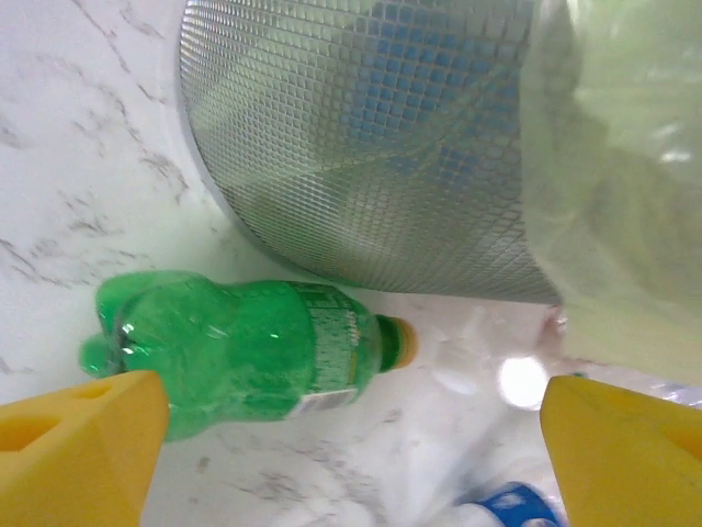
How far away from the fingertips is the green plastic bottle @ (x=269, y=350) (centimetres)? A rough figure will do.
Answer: 7 cm.
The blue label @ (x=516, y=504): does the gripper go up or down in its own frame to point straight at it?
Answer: Down.
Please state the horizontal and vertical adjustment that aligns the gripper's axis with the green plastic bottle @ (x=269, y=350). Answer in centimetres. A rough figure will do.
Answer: 3 cm left, then 3 cm down.
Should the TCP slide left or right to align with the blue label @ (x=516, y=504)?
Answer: Right.
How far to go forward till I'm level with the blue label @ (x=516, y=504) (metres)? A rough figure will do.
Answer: 0.09 m.
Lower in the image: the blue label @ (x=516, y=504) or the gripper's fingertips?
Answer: The blue label @ (x=516, y=504).
